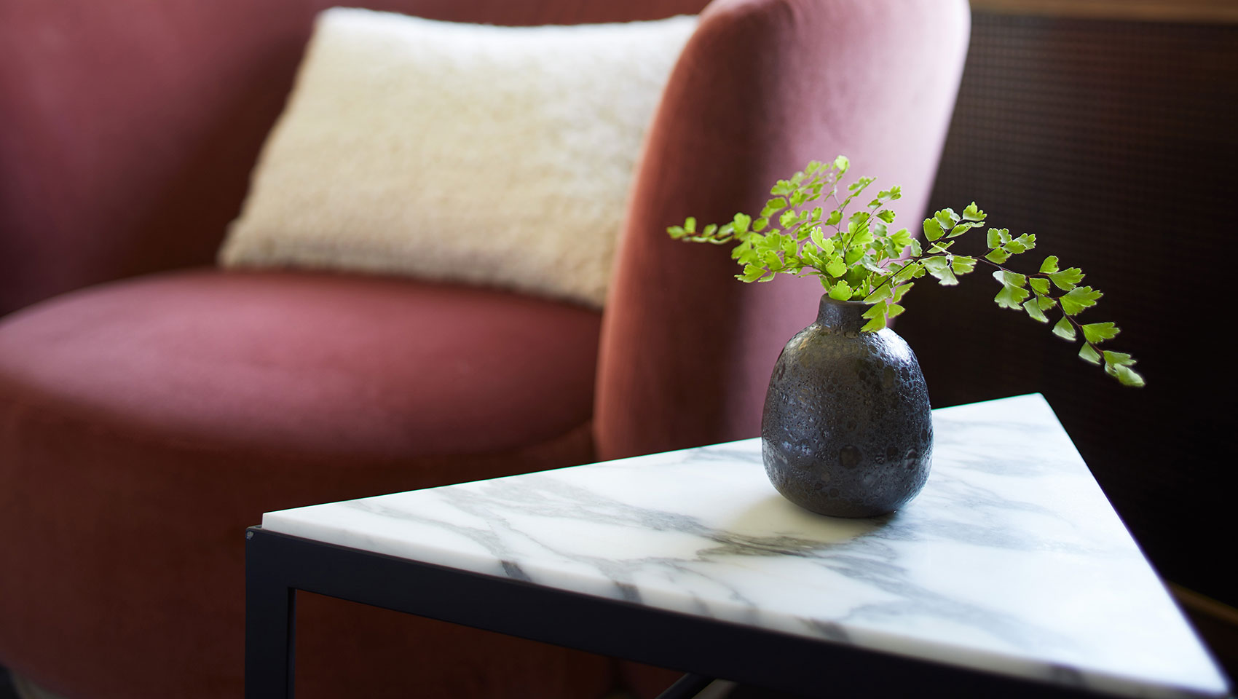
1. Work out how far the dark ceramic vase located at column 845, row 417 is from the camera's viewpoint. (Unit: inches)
32.0 inches
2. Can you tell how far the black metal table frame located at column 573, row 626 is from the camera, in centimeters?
76.7 centimeters
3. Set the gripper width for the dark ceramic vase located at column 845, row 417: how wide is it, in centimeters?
9.3 centimeters
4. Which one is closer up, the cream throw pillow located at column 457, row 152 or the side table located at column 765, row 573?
The side table
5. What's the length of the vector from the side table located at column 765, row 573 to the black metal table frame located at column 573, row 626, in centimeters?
10.5 centimeters
